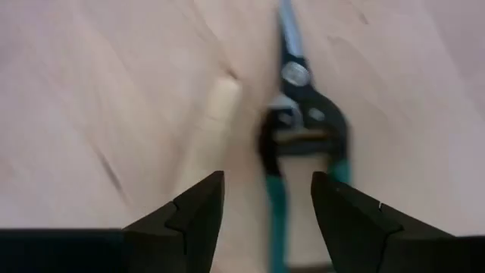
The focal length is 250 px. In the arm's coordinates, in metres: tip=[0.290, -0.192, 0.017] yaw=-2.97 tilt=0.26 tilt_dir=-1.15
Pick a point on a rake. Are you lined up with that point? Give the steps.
Rake: at (213, 132)
Where the gripper would land: (266, 171)
Gap right in the picture ≈ -0.029 m
Gap up in the picture ≈ 0.020 m
Picture right, in the arm's axes = (cos(yaw), sin(yaw)) = (cos(-2.97), sin(-2.97)) = (-0.985, -0.171)
Picture up, in the arm's axes = (-sin(yaw), cos(yaw)) = (0.171, -0.985)
Move = gap right × picture right + gap up × picture up = -0.029 × (-0.985, -0.171) + 0.020 × (0.171, -0.985) = (0.032, -0.015) m
Goal = tip + move = (0.290, -0.192) + (0.032, -0.015) = (0.322, -0.207) m
Distance to move = √(0.032² + (-0.015)²) = 0.035 m
Lined up (within 0.02 m)? 0.035 ≥ 0.02, so no
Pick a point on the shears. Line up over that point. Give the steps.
Shears: at (303, 129)
Where the gripper would land: (266, 171)
Gap right in the picture ≈ 0.019 m
Gap up in the picture ≈ 0.022 m
Picture right, in the arm's axes = (cos(yaw), sin(yaw)) = (cos(-2.97), sin(-2.97)) = (-0.985, -0.171)
Picture up, in the arm's axes = (-sin(yaw), cos(yaw)) = (0.171, -0.985)
Move = gap right × picture right + gap up × picture up = 0.019 × (-0.985, -0.171) + 0.022 × (0.171, -0.985) = (-0.015, -0.025) m
Goal = tip + move = (0.290, -0.192) + (-0.015, -0.025) = (0.275, -0.217) m
Distance to move = √((-0.015)² + (-0.025)²) = 0.029 m
Lined up before moving (within 0.02 m)? 0.029 ≥ 0.02, so no
